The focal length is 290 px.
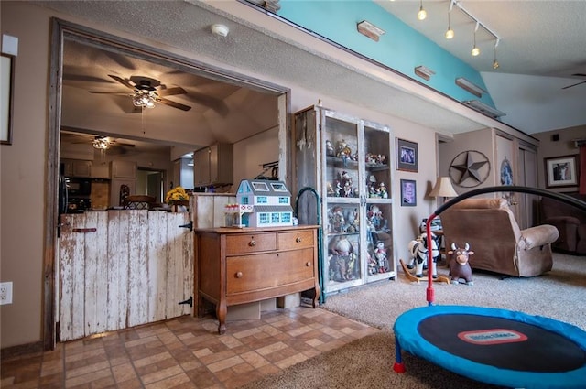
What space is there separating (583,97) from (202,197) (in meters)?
7.41

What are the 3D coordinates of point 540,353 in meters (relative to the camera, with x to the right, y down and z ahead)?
(1.13, 0.73, 1.32)

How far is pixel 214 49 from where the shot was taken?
8.35 feet

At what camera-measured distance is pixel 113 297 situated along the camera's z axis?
2291 millimetres

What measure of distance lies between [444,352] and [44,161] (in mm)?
2652

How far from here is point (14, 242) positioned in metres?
1.87

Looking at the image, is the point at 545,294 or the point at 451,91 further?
the point at 451,91

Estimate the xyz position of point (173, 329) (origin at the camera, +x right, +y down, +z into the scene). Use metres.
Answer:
(-0.95, 1.08, 2.30)

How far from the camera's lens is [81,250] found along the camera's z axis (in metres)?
2.18

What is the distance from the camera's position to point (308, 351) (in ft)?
6.12

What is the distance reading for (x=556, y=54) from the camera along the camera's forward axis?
441cm

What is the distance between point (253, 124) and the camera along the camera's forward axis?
16.2ft

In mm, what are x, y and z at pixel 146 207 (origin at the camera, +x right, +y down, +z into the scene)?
(-1582, 139, 3135)

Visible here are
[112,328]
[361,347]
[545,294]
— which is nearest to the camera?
[361,347]

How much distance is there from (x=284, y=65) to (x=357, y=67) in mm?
756

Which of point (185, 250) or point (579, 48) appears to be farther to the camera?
point (579, 48)

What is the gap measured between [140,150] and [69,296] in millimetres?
6942

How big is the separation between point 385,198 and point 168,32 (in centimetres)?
293

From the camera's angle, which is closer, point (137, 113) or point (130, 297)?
point (130, 297)

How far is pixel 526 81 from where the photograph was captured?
17.8 feet

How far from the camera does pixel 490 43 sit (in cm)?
429

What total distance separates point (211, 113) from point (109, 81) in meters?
1.83

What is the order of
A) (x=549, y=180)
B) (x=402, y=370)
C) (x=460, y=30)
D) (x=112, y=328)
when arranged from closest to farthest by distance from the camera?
(x=402, y=370) < (x=112, y=328) < (x=460, y=30) < (x=549, y=180)
